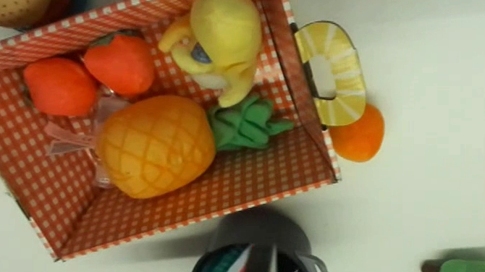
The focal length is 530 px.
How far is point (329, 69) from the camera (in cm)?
38.2
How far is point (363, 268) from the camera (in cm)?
59.3
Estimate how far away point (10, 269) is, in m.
0.582
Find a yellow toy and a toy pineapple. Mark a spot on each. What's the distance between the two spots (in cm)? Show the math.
Yellow toy: at (226, 30), depth ≈ 35.9 cm
Toy pineapple: at (158, 145), depth ≈ 42.1 cm
Difference in the image plane ≈ 9.6 cm
Depth difference = 42.1 - 35.9 = 6.2 cm
Total distance = sqrt(difference in the image plane^2 + depth difference^2) = sqrt(9.6^2 + 6.2^2) = 11.4 cm
